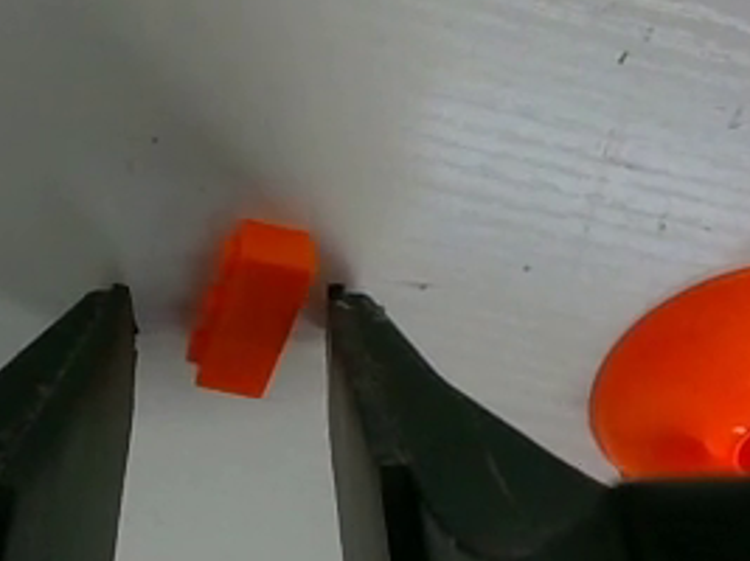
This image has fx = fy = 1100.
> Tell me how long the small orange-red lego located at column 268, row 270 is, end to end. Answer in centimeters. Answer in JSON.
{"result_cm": 2.5}
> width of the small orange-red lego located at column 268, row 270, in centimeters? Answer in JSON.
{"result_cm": 1.2}
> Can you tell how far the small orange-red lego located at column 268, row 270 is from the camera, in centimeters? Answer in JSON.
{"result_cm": 13.7}
